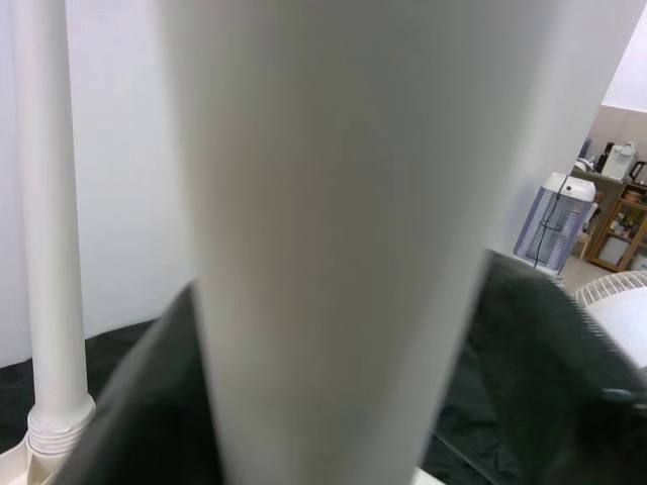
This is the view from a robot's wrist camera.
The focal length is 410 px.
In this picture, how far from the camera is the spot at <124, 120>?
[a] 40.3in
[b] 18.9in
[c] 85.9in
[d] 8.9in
b
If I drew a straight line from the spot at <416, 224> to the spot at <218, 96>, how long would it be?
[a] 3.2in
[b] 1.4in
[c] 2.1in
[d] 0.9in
b
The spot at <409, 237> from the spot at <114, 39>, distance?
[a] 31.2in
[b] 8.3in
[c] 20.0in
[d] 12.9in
c
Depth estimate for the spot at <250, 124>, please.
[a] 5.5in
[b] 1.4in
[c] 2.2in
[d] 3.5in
c
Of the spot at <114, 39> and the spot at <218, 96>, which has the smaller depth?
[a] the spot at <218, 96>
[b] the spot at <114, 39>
a
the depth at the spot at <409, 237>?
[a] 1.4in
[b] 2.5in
b
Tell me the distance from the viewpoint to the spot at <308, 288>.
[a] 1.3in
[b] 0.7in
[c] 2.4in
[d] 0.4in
c
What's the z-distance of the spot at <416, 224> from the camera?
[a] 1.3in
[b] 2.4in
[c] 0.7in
b
